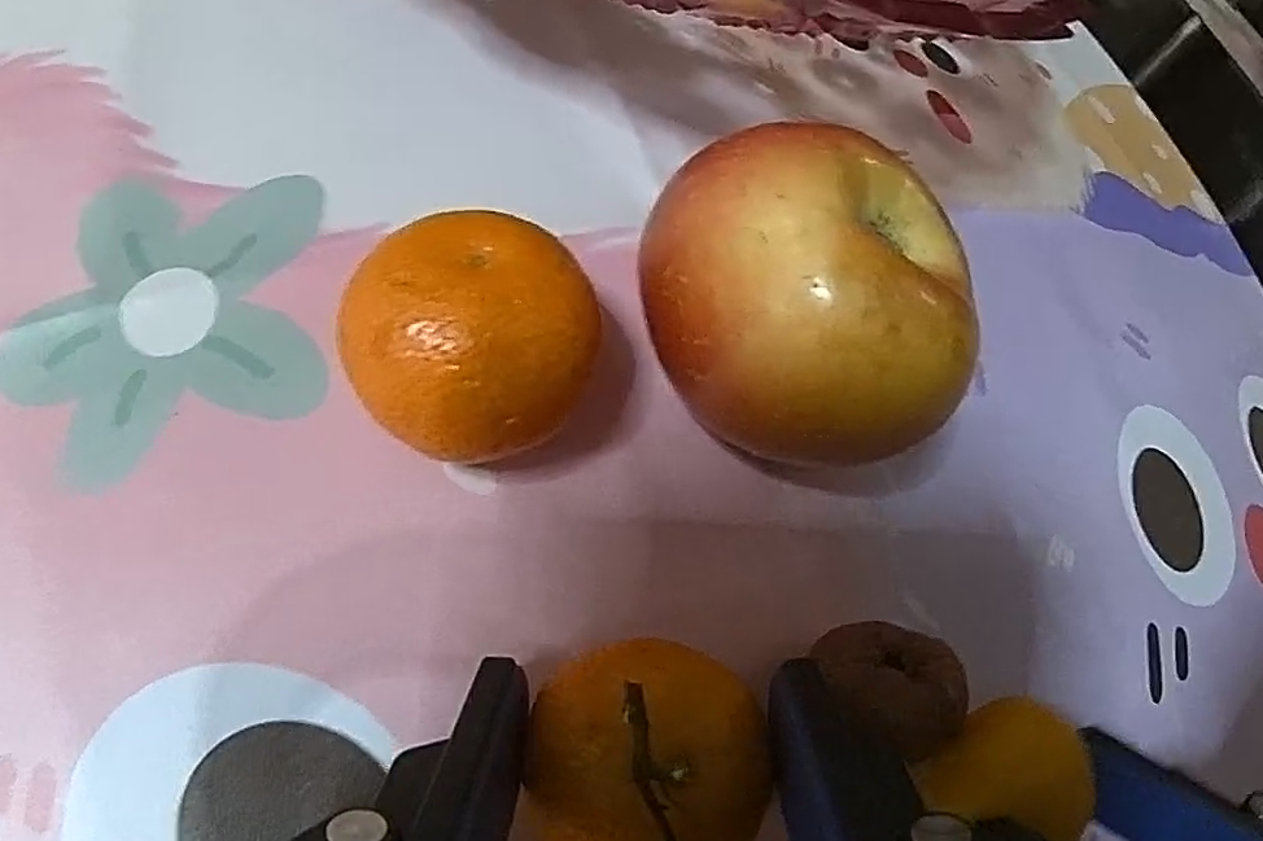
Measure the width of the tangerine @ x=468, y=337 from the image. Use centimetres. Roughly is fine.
Side to side, the width of the tangerine @ x=468, y=337 is about 4 cm.
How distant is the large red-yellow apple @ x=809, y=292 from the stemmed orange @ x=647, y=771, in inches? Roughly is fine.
The vector from the stemmed orange @ x=647, y=771 to the large red-yellow apple @ x=809, y=292 has a length of 3 in.
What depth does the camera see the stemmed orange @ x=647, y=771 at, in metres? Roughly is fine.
Along the camera's viewing axis, the stemmed orange @ x=647, y=771 is 0.10 m out.
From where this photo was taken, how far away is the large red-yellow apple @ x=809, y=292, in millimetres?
The z-distance from the camera to the large red-yellow apple @ x=809, y=292 is 115 mm.
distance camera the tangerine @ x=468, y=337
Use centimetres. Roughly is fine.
From where the picture was taken, the tangerine @ x=468, y=337 is about 12 cm away.
